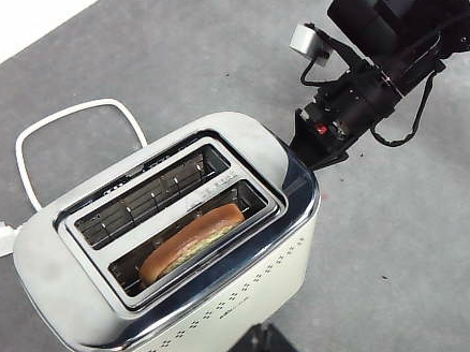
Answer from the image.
[request] Estimate the actual length of the bread.
[reply] 10 cm
